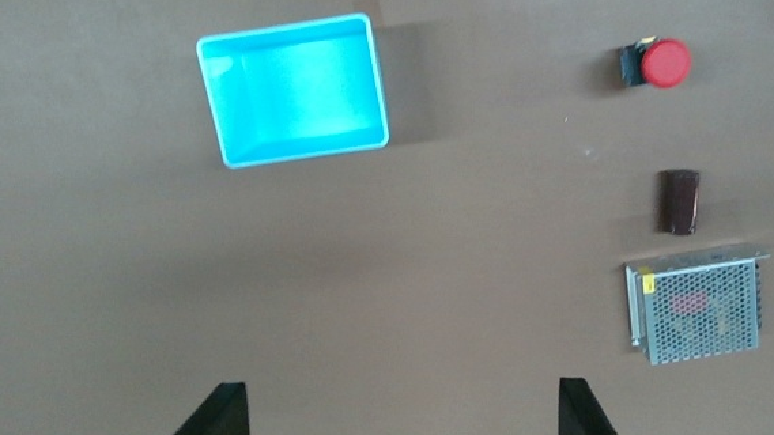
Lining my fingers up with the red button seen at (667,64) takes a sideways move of 193 mm to the right.
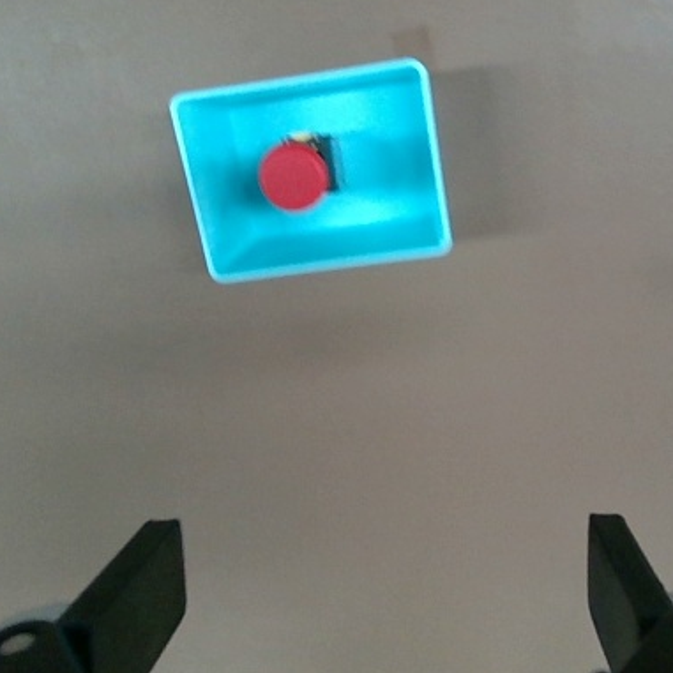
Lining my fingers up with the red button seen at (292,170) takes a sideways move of 67 mm to the left.
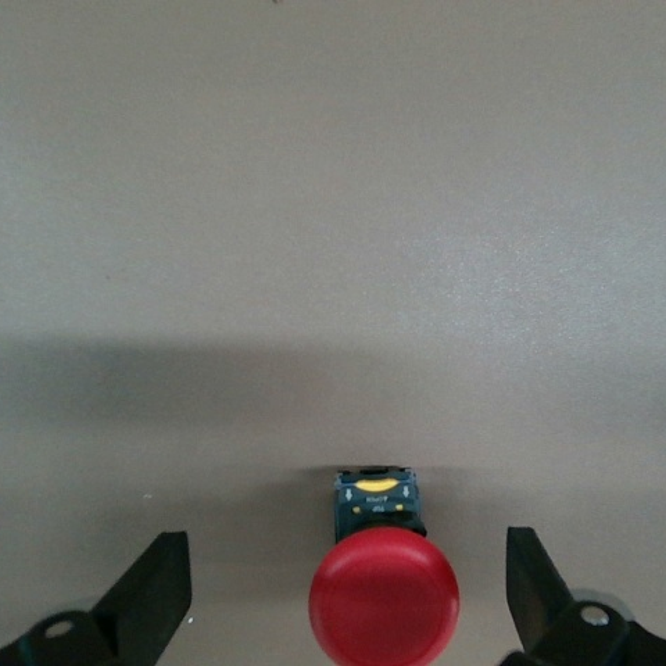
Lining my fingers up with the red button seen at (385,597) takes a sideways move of 11 mm to the right.
